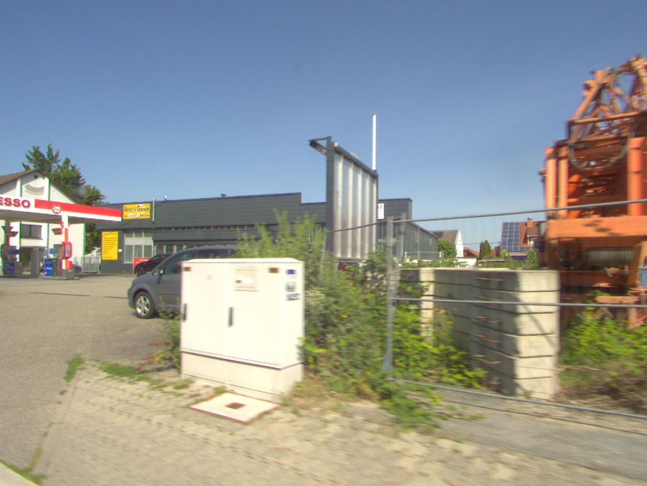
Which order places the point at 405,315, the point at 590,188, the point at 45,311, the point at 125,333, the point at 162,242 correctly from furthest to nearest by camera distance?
the point at 162,242, the point at 45,311, the point at 125,333, the point at 590,188, the point at 405,315

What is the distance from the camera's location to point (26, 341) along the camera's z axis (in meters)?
7.12

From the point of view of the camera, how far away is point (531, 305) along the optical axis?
3925mm

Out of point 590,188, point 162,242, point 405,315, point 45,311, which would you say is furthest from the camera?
point 162,242

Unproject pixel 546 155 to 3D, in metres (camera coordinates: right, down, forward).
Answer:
(2.78, -1.05, 5.07)

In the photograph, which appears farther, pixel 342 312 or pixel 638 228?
pixel 342 312

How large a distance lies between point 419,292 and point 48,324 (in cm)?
780

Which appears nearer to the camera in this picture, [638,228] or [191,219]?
[638,228]

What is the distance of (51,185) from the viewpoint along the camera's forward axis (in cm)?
4474

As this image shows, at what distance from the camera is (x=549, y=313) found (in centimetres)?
457

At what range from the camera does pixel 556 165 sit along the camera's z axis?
5.01 m

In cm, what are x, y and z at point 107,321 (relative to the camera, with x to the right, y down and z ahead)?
(-482, 167, 927)

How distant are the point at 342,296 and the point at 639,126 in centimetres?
411

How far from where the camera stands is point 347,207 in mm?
11073

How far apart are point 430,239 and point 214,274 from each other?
3850cm

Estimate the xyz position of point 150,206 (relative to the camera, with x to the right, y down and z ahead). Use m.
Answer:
(-14.95, -2.98, 36.05)

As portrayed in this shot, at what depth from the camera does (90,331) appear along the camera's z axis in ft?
26.3

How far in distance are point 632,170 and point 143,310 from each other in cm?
954

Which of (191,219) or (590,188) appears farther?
(191,219)

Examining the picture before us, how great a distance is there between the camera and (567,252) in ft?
27.8

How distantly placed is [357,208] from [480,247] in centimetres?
5573

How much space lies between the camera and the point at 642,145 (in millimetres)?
4338

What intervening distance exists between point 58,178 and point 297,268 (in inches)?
2459
